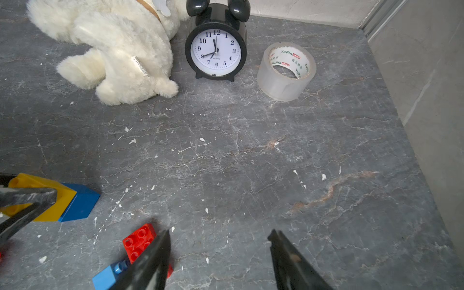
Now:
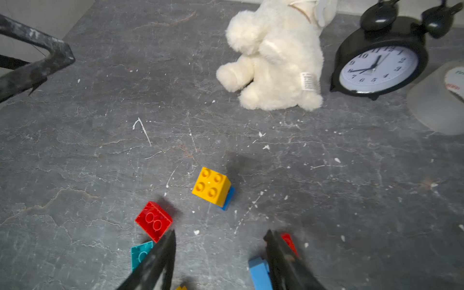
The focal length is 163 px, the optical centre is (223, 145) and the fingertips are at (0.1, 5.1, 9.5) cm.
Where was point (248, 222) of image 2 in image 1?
[111, 225]
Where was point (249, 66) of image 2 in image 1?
[98, 58]
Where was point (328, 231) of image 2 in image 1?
[193, 208]
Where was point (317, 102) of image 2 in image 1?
[171, 88]
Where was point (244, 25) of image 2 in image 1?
[47, 8]
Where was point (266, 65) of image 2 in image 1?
[103, 55]
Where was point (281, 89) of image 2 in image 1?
[123, 77]
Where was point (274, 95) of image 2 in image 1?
[122, 85]
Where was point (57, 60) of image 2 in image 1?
out of view
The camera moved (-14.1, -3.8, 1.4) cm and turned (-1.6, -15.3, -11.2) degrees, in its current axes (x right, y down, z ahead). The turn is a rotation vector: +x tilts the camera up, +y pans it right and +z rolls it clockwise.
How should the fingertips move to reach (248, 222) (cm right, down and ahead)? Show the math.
Same point in image 1: (111, 225)
Lens distortion: small
Without the rotation = (111, 225) rotated by (1.6, 15.3, 11.2) degrees = (156, 193)
Shift in x = 156 - 248 = -92 px
Pixels from centre = 156 - 223 = -67 px
Depth = (focal length * move right - pixels from centre * move ahead) / shift = (163 * (-14.1) - (-67) * 1.4) / (-92) = (-2298.3 - (-93.8)) / (-92) = -2204.5 / (-92) = 24.0 cm
Right of the camera: about 3.7 cm
Down from the camera: about 10.6 cm
From the fingertips = (right, down, depth) - fingertips = (3.7, 10.6, 24.0) - (0.1, 5.1, 9.5) = (3.6, 5.5, 14.5) cm
Between the fingers? no
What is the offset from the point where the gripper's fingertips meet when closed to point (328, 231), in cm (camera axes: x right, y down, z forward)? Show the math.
Same point in image 1: (193, 208)
Lens distortion: small
Without the rotation = (193, 208) rotated by (1.6, 15.3, 11.2) degrees = (226, 199)
Shift in x = 226 - 328 = -102 px
Pixels from centre = 226 - 223 = 3 px
Depth = (focal length * move right - pixels from centre * move ahead) / shift = (163 * (-14.1) - 3 * 1.4) / (-102) = (-2298.3 - 4.2) / (-102) = -2302.5 / (-102) = 22.6 cm
Right of the camera: about 14.7 cm
Down from the camera: about 11.1 cm
From the fingertips = (right, down, depth) - fingertips = (14.7, 11.1, 22.6) - (0.1, 5.1, 9.5) = (14.6, 6.0, 13.1) cm
Between the fingers? no
